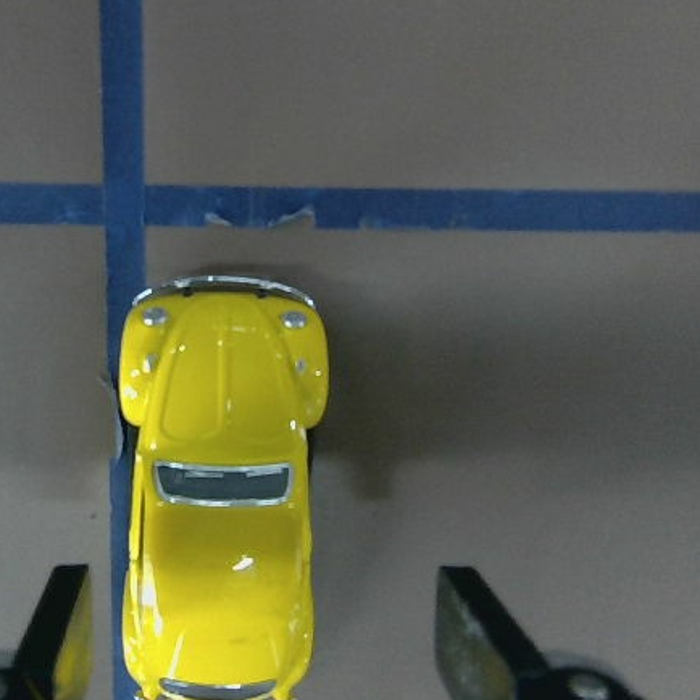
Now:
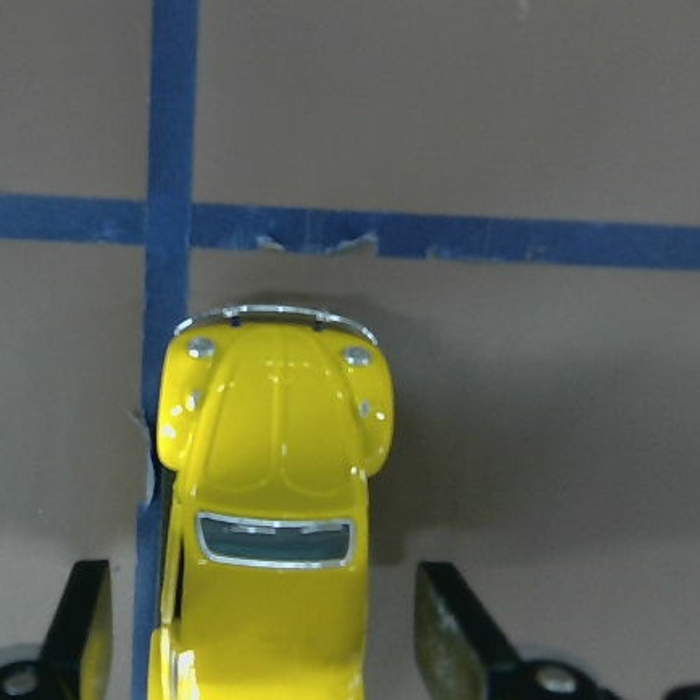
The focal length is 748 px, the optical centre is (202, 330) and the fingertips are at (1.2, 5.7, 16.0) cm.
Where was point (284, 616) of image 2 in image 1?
[233, 547]
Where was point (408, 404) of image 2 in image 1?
[351, 356]
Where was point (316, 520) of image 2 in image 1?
[259, 464]
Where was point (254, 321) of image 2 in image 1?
[203, 291]
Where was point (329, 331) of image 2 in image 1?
[271, 297]
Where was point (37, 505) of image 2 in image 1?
[19, 462]
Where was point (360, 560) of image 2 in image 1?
[299, 498]
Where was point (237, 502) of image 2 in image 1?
[190, 451]
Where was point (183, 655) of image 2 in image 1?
[146, 590]
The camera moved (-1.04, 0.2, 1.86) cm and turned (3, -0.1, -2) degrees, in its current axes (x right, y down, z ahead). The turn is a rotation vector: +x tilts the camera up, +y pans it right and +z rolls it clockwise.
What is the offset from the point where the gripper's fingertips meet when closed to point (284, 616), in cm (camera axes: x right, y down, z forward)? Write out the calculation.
In image 1: (233, 547)
Lens distortion: small
With the camera's turn undone = (233, 547) rotated by (-3, 0.1, 2) degrees = (226, 591)
Shift in x = 226 − 284 = -58 px
Pixels from centre = 226 − 202 = 24 px
Depth = (focal length × move right − pixels from centre × move ahead) ÷ shift = (748 × (-1.04) − 24 × 1.86) ÷ (-58) = (-777.92 − 44.64) ÷ (-58) = -822.56 ÷ (-58) = 14.2 cm
Right of the camera = (x − centre x) × depth ÷ focal length = (284 − 202) × 14.2 ÷ 748 = 1.6 cm
Down from the camera = (y − centre y) × depth ÷ focal length = (616 − 330) × 14.2 ÷ 748 = 5.4 cm
Offset = (right, down, depth) − fingertips = (1.6, 5.4, 14.2) − (1.2, 5.7, 16.0) = (0.4, -0.3, -1.8) cm
Between the fingers? yes
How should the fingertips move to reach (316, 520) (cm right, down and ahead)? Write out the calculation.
In image 1: (259, 464)
Lens distortion: small
With the camera's turn undone = (259, 464) rotated by (-3, 0.1, 2) degrees = (255, 507)
Shift in x = 255 − 316 = -61 px
Pixels from centre = 255 − 202 = 53 px
Depth = (focal length × move right − pixels from centre × move ahead) ÷ shift = (748 × (-1.04) − 53 × 1.86) ÷ (-61) = (-777.92 − 98.58) ÷ (-61) = -876.5 ÷ (-61) = 14.4 cm
Right of the camera = (x − centre x) × depth ÷ focal length = (316 − 202) × 14.4 ÷ 748 = 2.2 cm
Down from the camera = (y − centre y) × depth ÷ focal length = (520 − 330) × 14.4 ÷ 748 = 3.7 cm
Offset = (right, down, depth) − fingertips = (2.2, 3.7, 14.4) − (1.2, 5.7, 16.0) = (1.0, -2.0, -1.6) cm
Between the fingers? no
